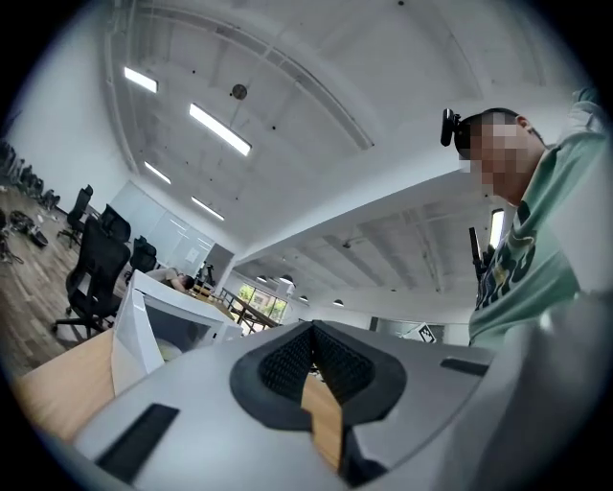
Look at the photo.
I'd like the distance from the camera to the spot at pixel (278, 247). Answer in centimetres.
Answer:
269.3
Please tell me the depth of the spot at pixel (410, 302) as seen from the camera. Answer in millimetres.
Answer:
5156
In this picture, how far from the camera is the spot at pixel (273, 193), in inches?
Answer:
144.5
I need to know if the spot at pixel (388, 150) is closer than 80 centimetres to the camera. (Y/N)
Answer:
N
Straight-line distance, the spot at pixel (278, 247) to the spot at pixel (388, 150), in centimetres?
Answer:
233.1
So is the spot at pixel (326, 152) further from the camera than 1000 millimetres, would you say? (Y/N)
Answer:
Y
